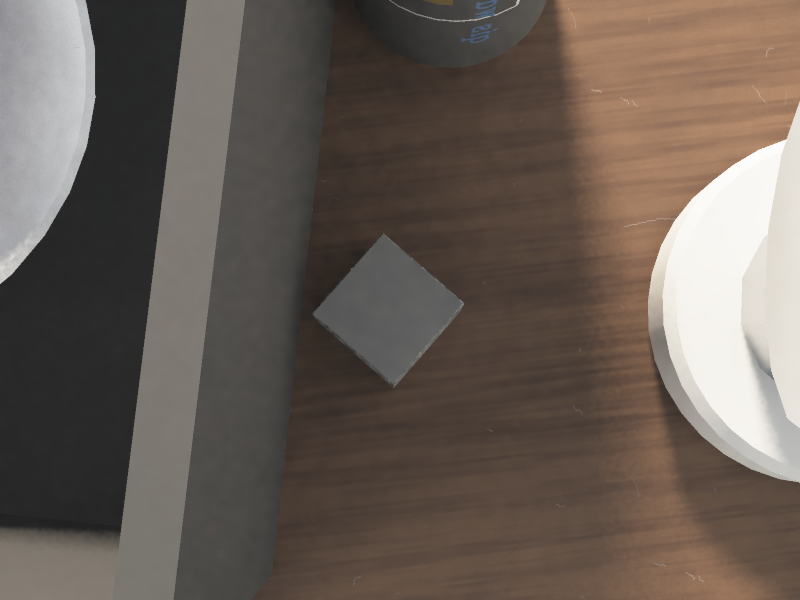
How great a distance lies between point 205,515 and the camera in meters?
0.286

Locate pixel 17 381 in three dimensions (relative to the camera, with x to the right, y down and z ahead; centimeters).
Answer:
(-14.6, 3.1, 47.5)

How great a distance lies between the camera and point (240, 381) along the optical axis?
32.3 centimetres

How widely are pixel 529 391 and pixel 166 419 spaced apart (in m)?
0.241

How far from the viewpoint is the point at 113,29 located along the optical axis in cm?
48.8

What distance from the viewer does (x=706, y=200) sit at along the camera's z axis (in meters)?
0.451

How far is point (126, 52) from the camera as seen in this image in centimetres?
48.8

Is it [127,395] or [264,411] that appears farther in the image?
[127,395]

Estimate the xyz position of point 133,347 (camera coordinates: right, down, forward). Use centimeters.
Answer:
(-10.2, 1.8, 47.6)

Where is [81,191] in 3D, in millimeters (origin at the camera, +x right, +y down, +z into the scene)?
(-124, -42, 482)

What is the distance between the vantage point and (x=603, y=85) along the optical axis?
0.489 m

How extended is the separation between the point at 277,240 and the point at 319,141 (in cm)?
11.7

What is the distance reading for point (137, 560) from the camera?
25.5 centimetres

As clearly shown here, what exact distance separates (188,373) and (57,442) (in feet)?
0.768

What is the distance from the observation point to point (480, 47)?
46.2 cm

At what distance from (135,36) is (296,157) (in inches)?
4.86

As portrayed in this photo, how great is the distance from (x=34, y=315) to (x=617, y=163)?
233 millimetres

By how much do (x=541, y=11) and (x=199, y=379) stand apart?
0.895ft

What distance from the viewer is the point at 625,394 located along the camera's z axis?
1.567 ft

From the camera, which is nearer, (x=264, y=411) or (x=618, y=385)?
(x=264, y=411)
